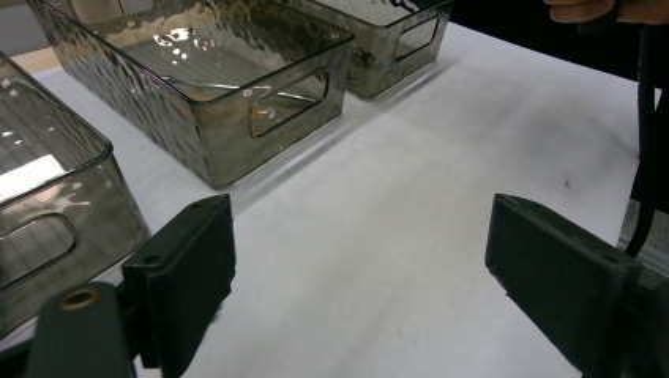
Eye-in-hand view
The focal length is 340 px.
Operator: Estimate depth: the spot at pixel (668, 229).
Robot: 1.13 m.
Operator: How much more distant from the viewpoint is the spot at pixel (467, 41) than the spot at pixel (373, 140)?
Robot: About 0.17 m.
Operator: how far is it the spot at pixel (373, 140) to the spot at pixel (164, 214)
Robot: I'd say 0.18 m.
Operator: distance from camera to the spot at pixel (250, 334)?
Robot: I'd say 0.19 m.
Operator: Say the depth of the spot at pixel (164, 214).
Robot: 0.24 m from the camera.
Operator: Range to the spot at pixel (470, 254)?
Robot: The depth is 0.23 m.
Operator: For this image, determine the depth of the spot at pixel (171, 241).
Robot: It's about 0.07 m away.
